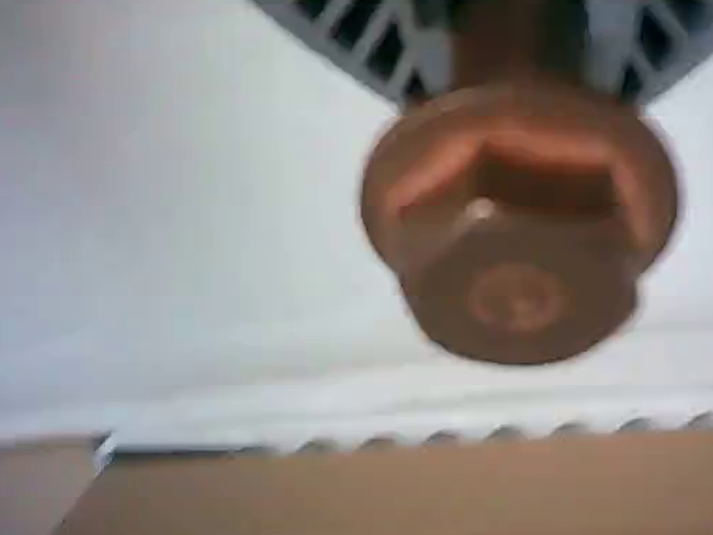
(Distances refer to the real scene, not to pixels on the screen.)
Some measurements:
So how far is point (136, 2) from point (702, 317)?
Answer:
12.1 inches
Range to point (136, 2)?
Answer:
11.7 inches
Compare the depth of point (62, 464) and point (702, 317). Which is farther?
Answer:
Point (702, 317)
